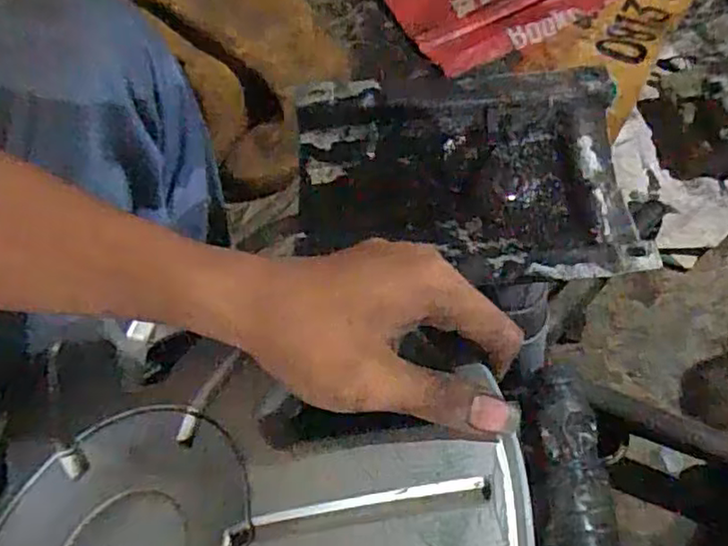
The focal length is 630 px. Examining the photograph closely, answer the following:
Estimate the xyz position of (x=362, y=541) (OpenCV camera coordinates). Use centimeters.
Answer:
(0.2, 10.2, 24.1)

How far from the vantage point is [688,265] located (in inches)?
32.89

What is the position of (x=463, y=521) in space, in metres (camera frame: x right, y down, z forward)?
(0.039, 0.093, 0.231)

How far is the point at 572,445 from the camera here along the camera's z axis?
620 millimetres

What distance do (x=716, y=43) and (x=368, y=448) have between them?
41.69 inches

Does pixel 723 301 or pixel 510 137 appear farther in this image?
pixel 723 301

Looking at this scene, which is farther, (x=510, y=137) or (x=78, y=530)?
(x=510, y=137)

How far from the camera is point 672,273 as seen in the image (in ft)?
2.736

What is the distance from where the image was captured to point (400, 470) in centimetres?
25.1

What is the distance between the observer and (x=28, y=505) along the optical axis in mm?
330

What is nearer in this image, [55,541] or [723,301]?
[55,541]

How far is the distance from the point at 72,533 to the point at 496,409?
0.208m

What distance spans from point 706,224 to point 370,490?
0.782 meters

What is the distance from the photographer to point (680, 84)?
37.78 inches

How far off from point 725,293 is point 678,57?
0.427 meters

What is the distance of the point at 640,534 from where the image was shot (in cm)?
67.3

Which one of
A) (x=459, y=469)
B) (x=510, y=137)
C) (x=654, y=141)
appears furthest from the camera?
(x=654, y=141)

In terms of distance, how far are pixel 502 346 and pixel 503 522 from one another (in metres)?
0.078

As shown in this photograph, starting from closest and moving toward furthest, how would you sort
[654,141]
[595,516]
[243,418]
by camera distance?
[243,418] < [595,516] < [654,141]

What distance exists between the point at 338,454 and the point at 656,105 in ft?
2.991

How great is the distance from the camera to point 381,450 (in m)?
0.259

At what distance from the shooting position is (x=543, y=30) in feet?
3.647

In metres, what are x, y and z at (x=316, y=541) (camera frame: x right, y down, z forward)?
(-0.016, 0.104, 0.248)
